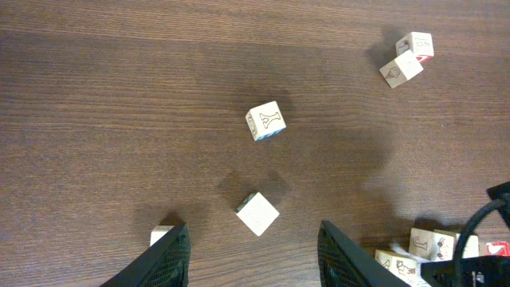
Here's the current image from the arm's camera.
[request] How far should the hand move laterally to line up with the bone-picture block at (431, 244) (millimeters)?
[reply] right: 192
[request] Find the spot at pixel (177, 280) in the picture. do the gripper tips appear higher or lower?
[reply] higher
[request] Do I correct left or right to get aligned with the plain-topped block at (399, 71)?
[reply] right
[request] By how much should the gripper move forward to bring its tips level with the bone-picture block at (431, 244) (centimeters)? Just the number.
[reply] 13.2
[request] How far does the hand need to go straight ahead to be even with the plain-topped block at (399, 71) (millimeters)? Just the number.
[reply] 249
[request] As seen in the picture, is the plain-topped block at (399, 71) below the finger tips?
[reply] no
